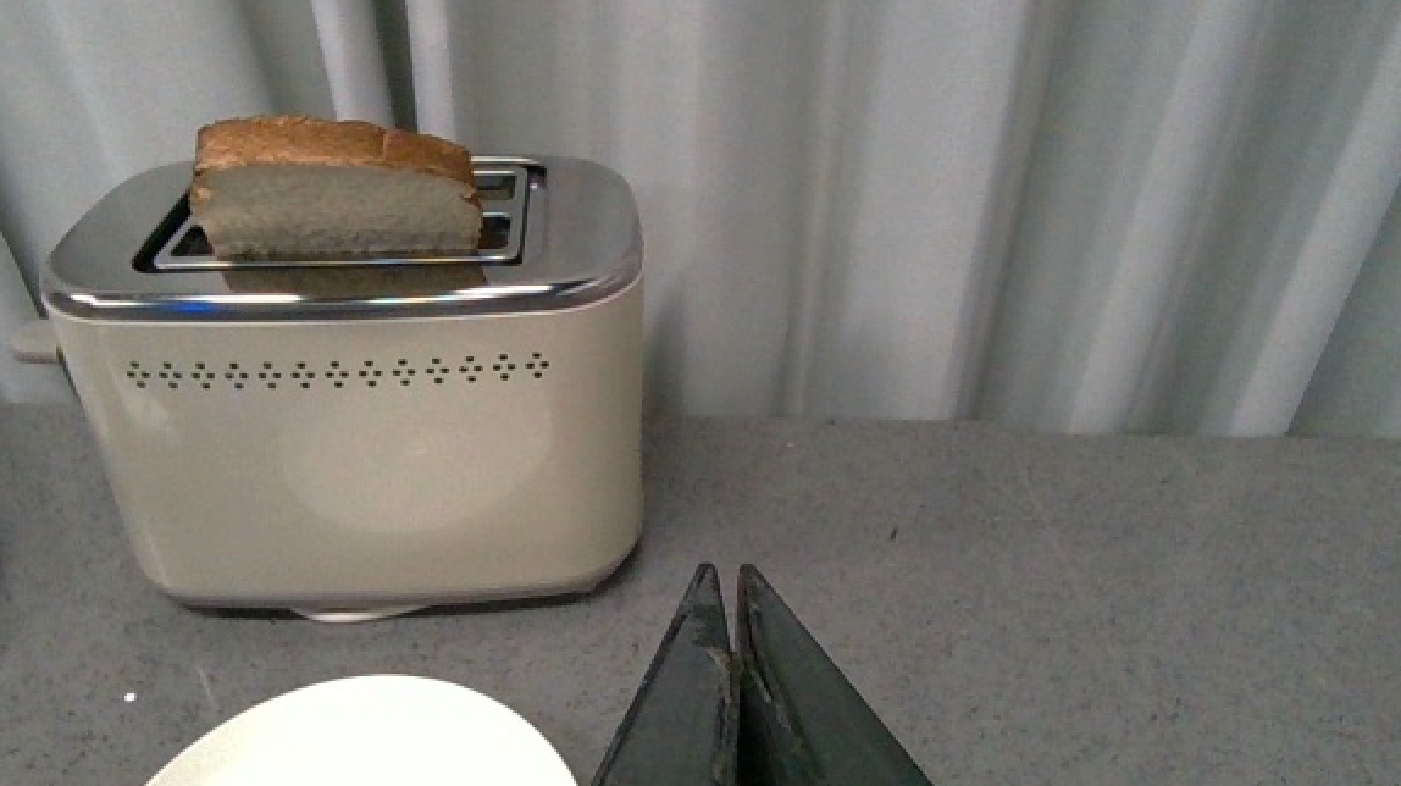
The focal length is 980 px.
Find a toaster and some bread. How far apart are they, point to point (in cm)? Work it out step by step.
Toaster: at (367, 396), depth: about 39.4 cm
Bread: at (335, 189), depth: about 34.3 cm
Difference in the image plane: about 7.5 cm
Depth difference = 39.4 - 34.3 = 5.1 cm
Straight-line distance = sqrt(difference in the image plane^2 + depth difference^2) = sqrt(7.5^2 + 5.1^2) = 9.1 cm
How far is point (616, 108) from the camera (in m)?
0.571
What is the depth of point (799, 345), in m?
0.651
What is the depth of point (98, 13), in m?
0.490
